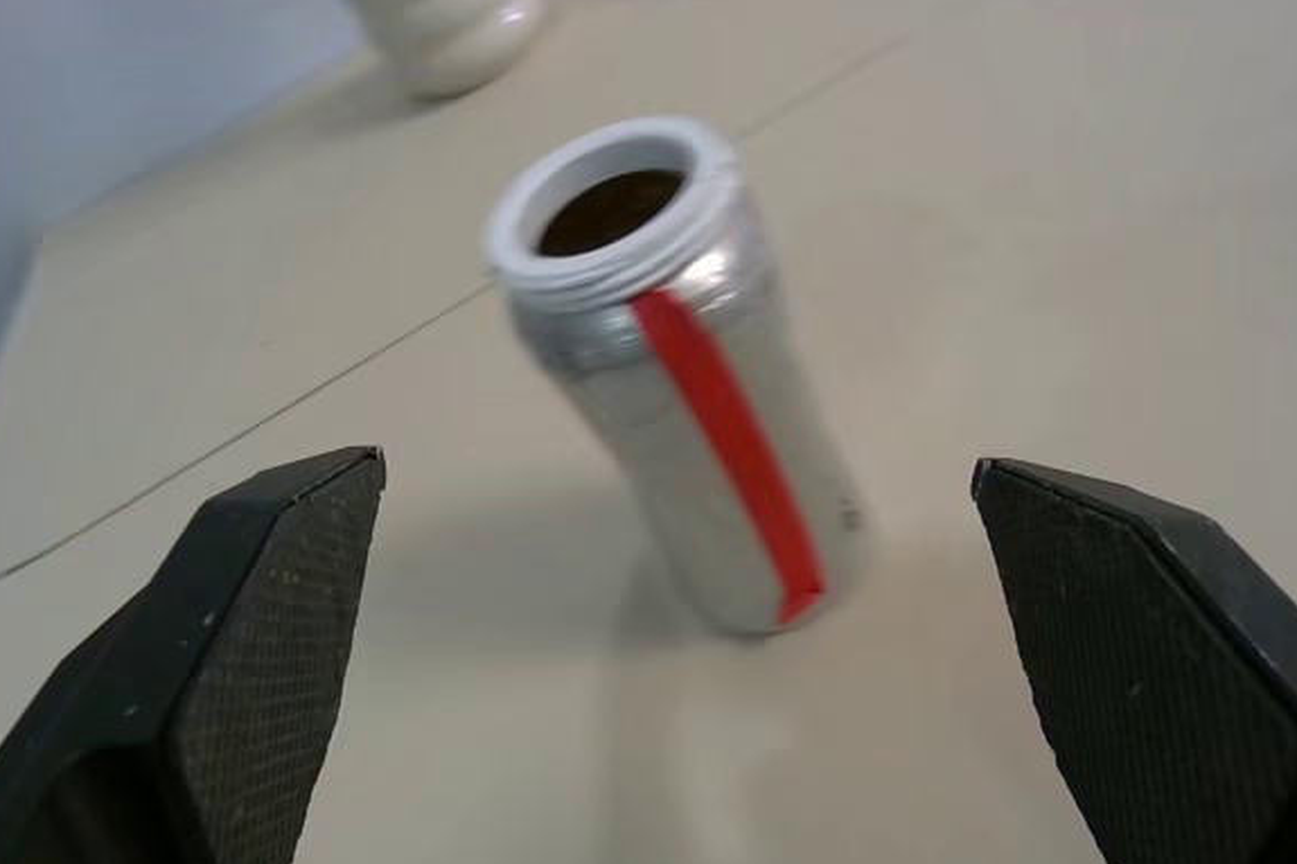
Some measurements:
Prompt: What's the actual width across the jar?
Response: About 42 mm.

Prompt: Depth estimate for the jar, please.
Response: I'd say 159 mm.

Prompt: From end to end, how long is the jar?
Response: close to 114 mm

